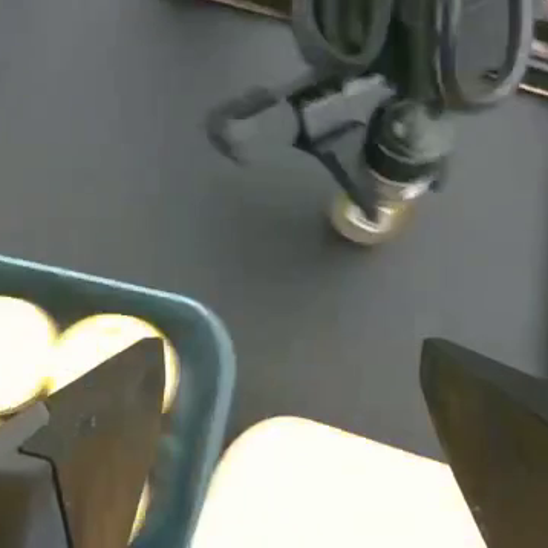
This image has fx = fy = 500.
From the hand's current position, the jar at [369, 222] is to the right.
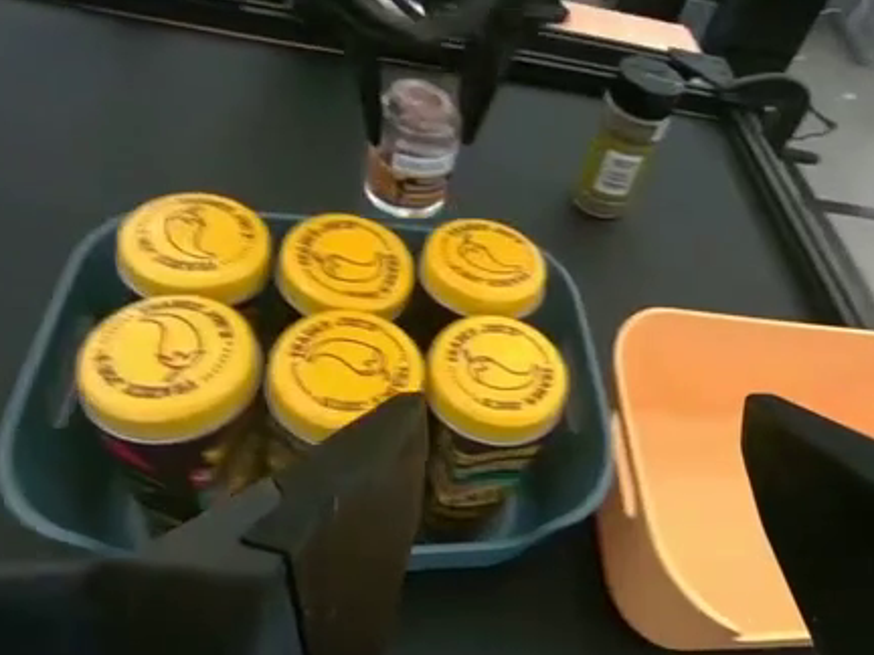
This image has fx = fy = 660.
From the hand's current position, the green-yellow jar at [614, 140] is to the right.
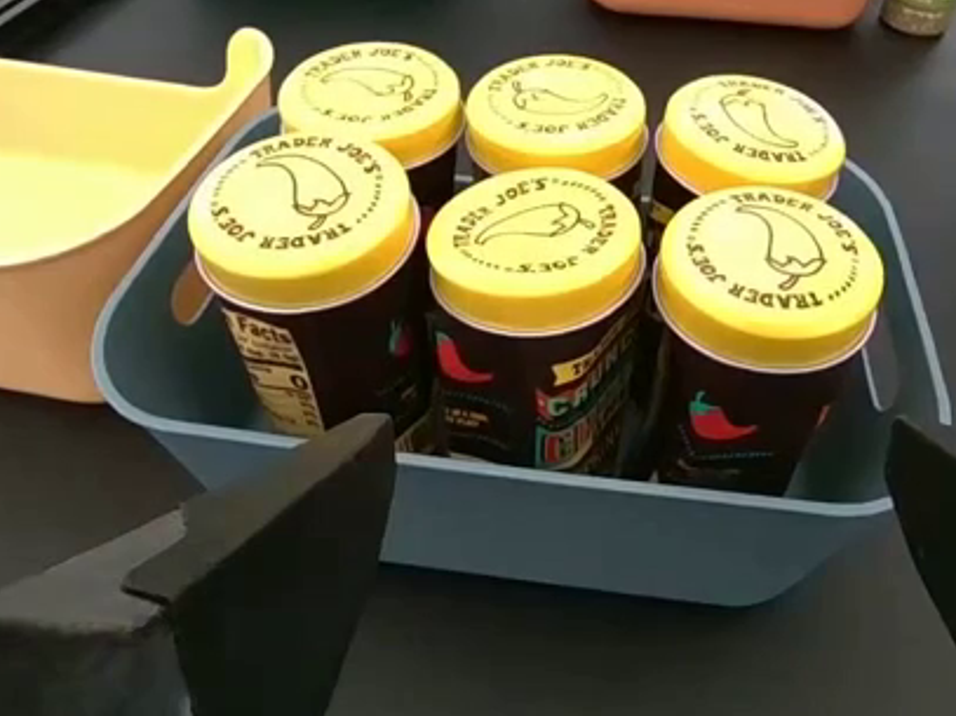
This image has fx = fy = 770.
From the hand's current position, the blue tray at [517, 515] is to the left.
